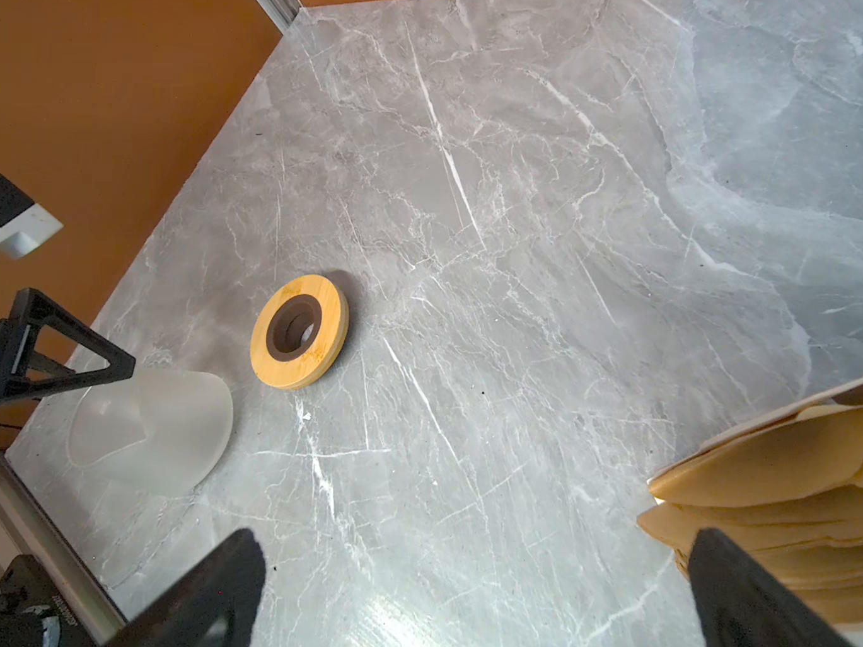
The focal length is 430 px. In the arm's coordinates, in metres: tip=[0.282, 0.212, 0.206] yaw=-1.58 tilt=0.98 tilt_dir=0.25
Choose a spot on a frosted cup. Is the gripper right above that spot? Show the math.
Frosted cup: at (178, 444)
Spot straight below the gripper: (592, 540)
Error right in the image ≈ -0.326 m
Error up in the image ≈ 0.070 m
Image right, in the arm's axes = (cos(yaw), sin(yaw)) = (cos(-1.58), sin(-1.58)) = (-0.009, -1.000)
Image up, in the arm's axes = (-sin(yaw), cos(yaw)) = (1.000, -0.009)
Move = error right × image right + error up × image up = -0.326 × (-0.009, -1.000) + 0.070 × (1.000, -0.009) = (0.073, 0.325) m
New position = tip + move = (0.282, 0.212) + (0.073, 0.325) = (0.355, 0.537) m
Distance to move = √(0.073² + 0.325²) = 0.333 m
Lined up (within 0.02 m)? 0.333 ≥ 0.02, so no
